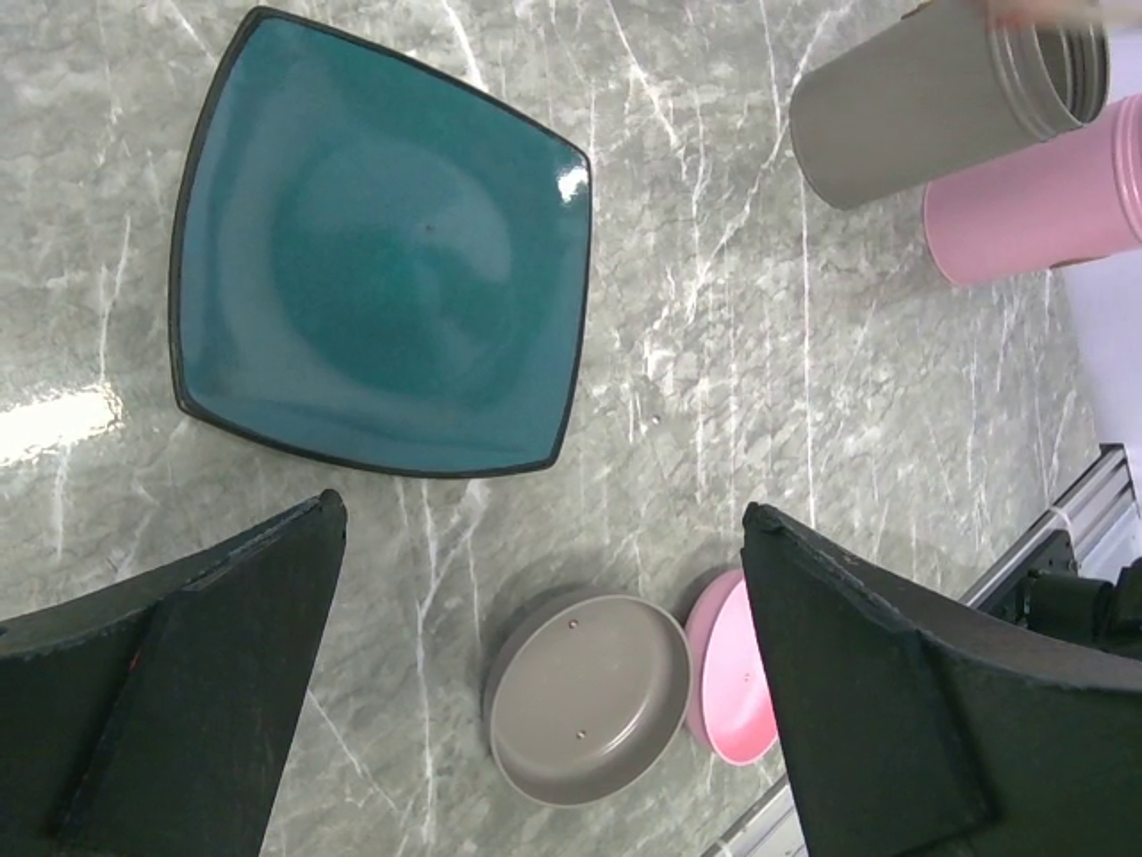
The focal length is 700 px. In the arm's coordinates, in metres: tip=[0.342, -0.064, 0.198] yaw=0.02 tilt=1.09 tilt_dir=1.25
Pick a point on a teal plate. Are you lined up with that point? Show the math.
Teal plate: at (382, 241)
Spot straight below the gripper: (326, 510)
Error right in the picture ≈ 0.014 m
Error up in the picture ≈ 0.120 m
Picture right, in the arm's axes = (cos(yaw), sin(yaw)) = (cos(0.02), sin(0.02)) = (1.000, 0.020)
Picture up, in the arm's axes = (-sin(yaw), cos(yaw)) = (-0.020, 1.000)
Move = error right × picture right + error up × picture up = 0.014 × (1.000, 0.020) + 0.120 × (-0.020, 1.000) = (0.012, 0.120) m
New position = tip + move = (0.342, -0.064) + (0.012, 0.120) = (0.354, 0.056) m
Distance to move = √(0.012² + 0.120²) = 0.121 m
Lined up (within 0.02 m)? 0.121 ≥ 0.02, so no
